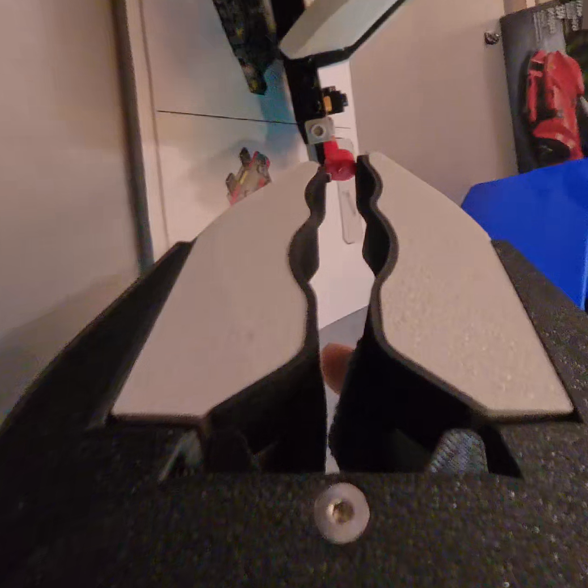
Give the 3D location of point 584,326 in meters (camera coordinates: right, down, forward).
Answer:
(0.049, 0.004, 0.073)

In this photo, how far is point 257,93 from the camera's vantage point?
0.577 ft

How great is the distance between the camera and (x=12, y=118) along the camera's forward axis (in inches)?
4.71

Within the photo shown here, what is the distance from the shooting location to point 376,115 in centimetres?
25.1

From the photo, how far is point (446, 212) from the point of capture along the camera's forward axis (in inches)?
3.82

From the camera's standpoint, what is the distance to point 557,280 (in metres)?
0.231

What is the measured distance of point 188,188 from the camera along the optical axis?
159mm

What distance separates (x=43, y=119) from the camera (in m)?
0.125

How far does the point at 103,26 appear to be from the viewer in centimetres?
13.2

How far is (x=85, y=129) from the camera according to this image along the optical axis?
133 millimetres

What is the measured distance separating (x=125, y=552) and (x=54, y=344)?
9.3cm

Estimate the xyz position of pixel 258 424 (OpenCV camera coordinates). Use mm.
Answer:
(-4, 18, 76)

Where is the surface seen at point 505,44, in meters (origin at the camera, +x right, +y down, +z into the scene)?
(0.243, -0.287, 0.444)
